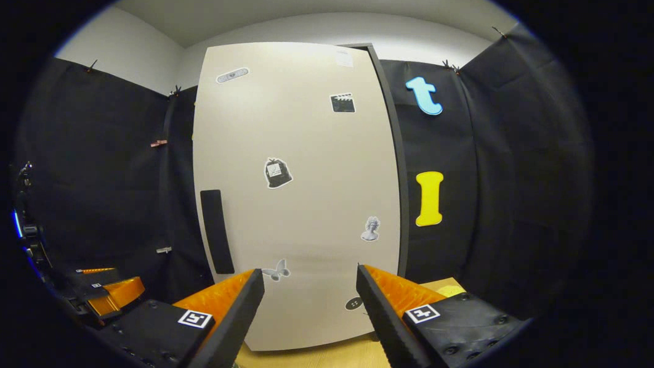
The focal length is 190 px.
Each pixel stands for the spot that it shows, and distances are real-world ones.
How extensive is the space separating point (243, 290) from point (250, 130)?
0.24 m

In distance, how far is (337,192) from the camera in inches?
10.73

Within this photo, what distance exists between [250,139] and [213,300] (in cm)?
24.0

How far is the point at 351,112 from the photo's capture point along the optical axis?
269 millimetres

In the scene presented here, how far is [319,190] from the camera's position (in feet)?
0.88

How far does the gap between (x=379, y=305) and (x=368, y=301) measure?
0.072 feet

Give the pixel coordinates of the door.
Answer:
(302, 200)

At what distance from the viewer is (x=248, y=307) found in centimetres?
8.6

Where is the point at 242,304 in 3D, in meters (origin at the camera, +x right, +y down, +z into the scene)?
(-0.048, 0.083, 0.080)

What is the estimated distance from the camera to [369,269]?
0.13m

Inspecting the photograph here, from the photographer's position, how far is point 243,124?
246 millimetres

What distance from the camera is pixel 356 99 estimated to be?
10.60 inches

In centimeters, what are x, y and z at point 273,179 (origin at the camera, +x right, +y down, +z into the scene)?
(-7.6, -0.8, 25.7)

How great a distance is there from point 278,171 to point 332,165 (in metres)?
0.08

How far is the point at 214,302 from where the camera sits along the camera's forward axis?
7.1cm
